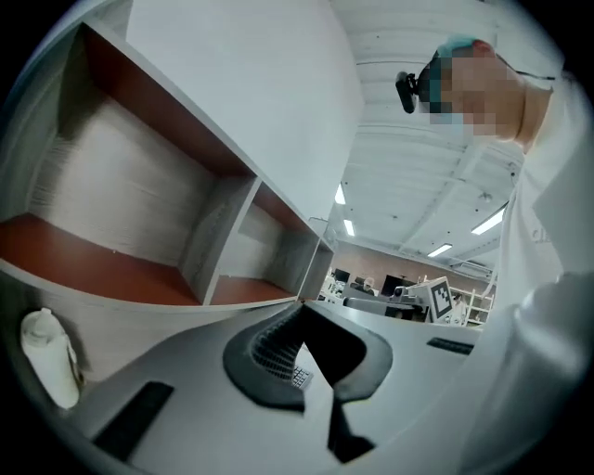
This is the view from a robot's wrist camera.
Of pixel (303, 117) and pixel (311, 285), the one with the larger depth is pixel (311, 285).
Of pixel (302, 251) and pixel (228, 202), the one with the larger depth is pixel (302, 251).
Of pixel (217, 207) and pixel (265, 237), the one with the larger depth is pixel (265, 237).
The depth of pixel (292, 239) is 0.50 m.
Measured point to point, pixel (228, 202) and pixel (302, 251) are 0.32 m apart.
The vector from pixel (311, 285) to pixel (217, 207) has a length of 0.58 m.
